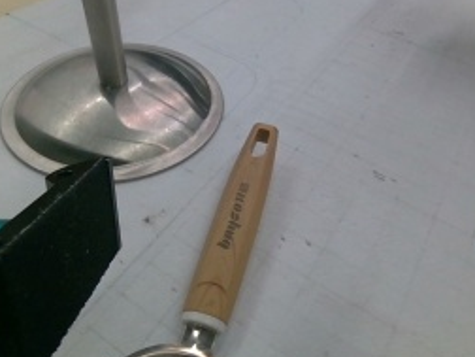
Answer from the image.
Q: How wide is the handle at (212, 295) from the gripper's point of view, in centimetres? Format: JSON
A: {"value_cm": 2.2}
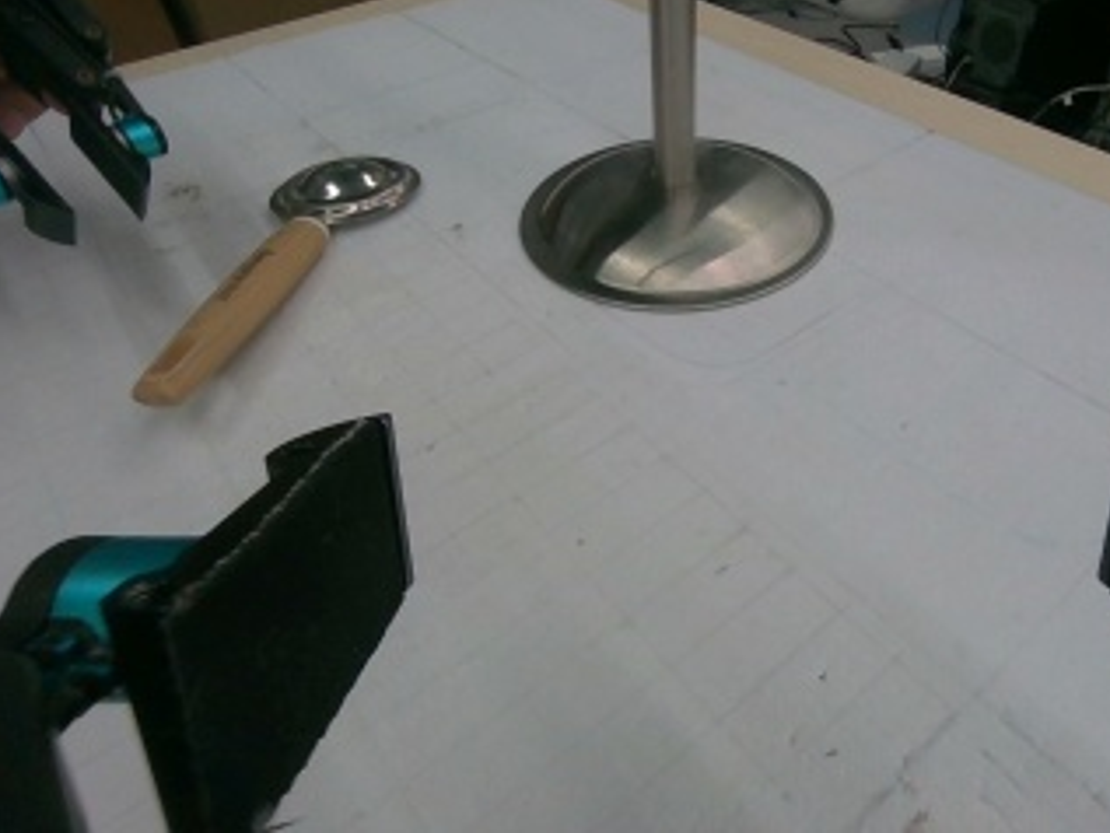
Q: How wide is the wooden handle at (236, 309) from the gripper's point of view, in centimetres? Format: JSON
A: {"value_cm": 2.0}
